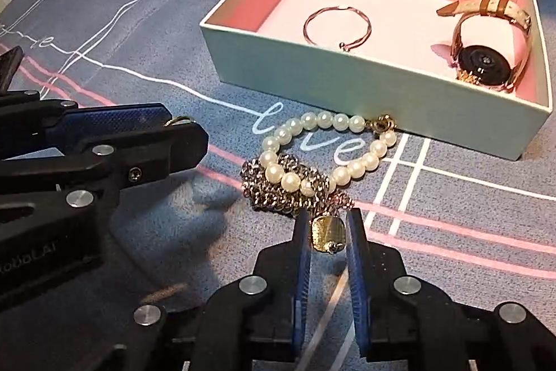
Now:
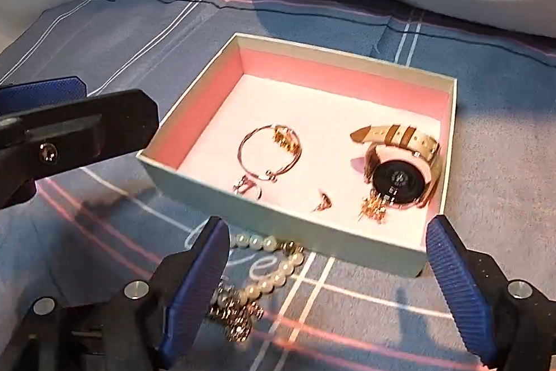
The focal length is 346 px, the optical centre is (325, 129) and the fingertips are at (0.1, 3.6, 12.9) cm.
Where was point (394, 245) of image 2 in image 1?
[516, 102]
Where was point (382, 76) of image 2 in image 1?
out of view
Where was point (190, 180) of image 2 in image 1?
[260, 38]
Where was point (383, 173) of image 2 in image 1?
[468, 55]
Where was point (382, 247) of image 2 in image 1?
[501, 105]
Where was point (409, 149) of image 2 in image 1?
[506, 16]
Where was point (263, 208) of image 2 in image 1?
[352, 59]
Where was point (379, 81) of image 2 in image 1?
out of view
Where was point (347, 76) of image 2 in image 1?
out of view
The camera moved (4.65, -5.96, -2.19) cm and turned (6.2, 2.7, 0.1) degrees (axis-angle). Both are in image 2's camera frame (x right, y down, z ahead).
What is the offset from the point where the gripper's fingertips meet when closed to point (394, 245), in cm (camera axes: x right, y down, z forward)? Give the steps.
Match in image 1: (516, 102)
Lens distortion: too large to triangulate
Depth ≈ 17.7 cm
Right of the camera ≈ 3.7 cm
Down from the camera ≈ 6.3 cm
Offset = (right, down, depth) − fingertips = (3.7, 6.3, 17.7) − (0.1, 3.6, 12.9) = (3.6, 2.7, 4.8) cm
Would closing now pinch that exact spot? no
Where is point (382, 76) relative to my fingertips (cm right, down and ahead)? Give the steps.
Match in image 1: out of view, so can't triangulate
Depth ≈ 28.5 cm
Right of the camera = (x − centre x) × depth / focal length = (382 − 325) × 28.5 / 346 = 4.7 cm
Down from the camera = (y − centre y) × depth / focal length = (76 − 129) × 28.5 / 346 = -4.4 cm
Offset = (right, down, depth) − fingertips = (4.7, -4.4, 28.5) − (0.1, 3.6, 12.9) = (4.6, -8.0, 15.6) cm
Would closing now pinch that exact spot? no
